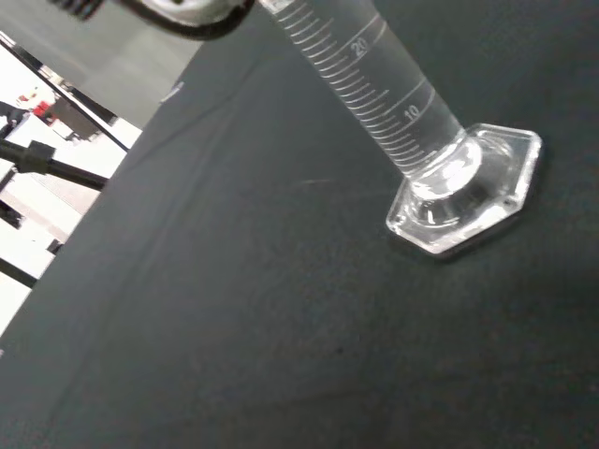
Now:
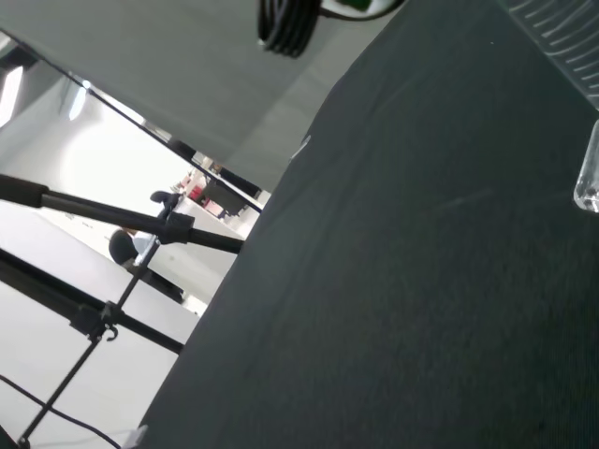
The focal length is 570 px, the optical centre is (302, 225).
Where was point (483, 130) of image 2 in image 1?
[334, 124]
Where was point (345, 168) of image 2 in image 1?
[216, 127]
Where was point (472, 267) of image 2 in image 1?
[312, 236]
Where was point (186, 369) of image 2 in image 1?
[43, 302]
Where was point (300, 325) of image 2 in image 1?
[167, 268]
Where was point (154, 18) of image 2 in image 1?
out of view
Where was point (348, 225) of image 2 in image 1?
[216, 184]
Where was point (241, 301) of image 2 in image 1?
[105, 240]
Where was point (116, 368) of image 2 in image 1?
out of view
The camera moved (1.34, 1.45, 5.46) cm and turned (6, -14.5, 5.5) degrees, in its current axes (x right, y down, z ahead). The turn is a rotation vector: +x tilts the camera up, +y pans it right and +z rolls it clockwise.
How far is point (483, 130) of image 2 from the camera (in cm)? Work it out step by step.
Match in image 1: (334, 124)
Lens distortion: small
With the camera's turn undone = (334, 124) rotated by (-6, 14.5, -5.5) degrees = (475, 172)
Disparity in y = 172 - 130 = 42 px
Pixels from centre = 172 - 225 = -53 px
Depth = (focal length * move down - pixels from centre * move ahead) / disparity = (570 * 1.45 - (-53) * 5.46) / 42 = (826.5 - (-289.38)) / 42 = 1115.88 / 42 = 26.6 cm
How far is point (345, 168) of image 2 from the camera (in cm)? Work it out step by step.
Match in image 1: (216, 127)
Lens distortion: small
With the camera's turn undone = (216, 127) rotated by (-6, 14.5, -5.5) degrees = (355, 190)
Disparity in y = 190 - 168 = 22 px
Pixels from centre = 190 - 225 = -35 px
Depth = (focal length * move down - pixels from centre * move ahead) / disparity = (570 * 1.45 - (-35) * 5.46) / 22 = (826.5 - (-191.1)) / 22 = 1017.6 / 22 = 46.3 cm
